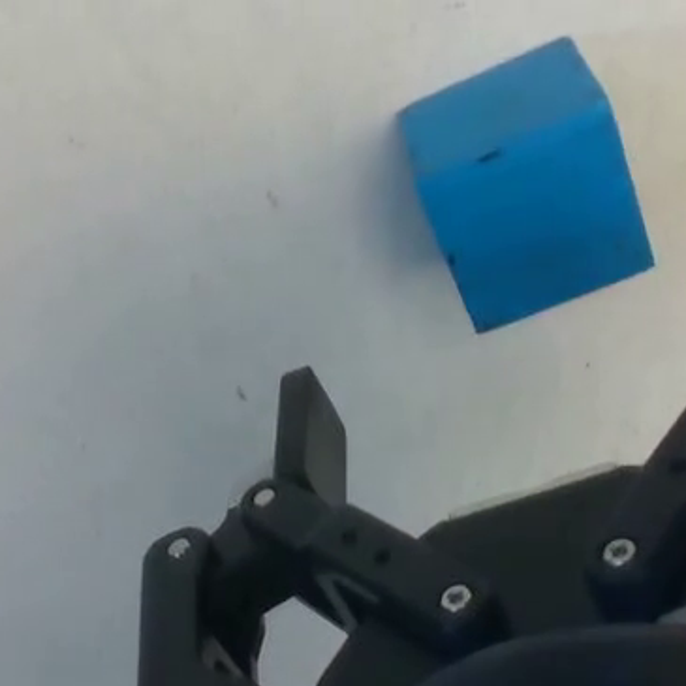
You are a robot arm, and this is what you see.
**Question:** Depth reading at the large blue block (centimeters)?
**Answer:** 28cm

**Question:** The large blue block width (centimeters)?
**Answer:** 5cm

